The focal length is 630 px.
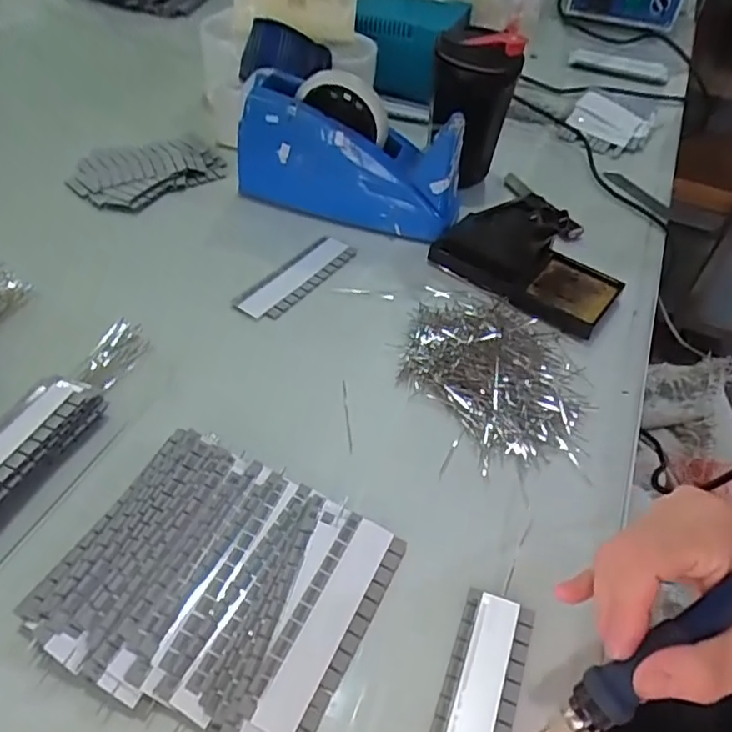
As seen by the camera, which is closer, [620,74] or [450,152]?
[450,152]

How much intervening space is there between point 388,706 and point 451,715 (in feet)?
0.106

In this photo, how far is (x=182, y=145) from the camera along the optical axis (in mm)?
642

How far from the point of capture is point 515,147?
0.779 m

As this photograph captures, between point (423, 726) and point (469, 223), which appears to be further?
point (469, 223)

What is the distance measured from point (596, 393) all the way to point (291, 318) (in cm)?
24.6

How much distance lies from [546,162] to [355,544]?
23.63 inches

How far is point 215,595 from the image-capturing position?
34.4 cm

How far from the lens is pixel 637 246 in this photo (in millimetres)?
634

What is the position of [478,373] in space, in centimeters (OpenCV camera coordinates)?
(8.6, 0.5, 47.8)

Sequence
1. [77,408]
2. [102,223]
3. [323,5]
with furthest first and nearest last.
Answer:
[323,5] > [102,223] > [77,408]

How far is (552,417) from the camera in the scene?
460 millimetres

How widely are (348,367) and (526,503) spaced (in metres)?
0.161

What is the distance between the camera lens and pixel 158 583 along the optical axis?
34.2 cm

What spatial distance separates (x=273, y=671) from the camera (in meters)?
0.322

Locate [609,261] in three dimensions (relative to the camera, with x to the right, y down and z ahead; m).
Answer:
(0.255, -0.109, 0.654)

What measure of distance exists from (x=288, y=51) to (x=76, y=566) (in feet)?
1.634

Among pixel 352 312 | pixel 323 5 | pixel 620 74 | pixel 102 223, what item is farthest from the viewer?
pixel 620 74

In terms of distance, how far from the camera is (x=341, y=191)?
588 millimetres

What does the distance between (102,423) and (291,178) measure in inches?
11.37

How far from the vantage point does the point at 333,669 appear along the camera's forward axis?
32.9 cm

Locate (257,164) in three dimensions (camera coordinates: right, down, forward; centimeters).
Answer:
(-10.1, -18.8, 58.4)

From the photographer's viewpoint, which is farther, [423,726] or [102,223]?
[102,223]
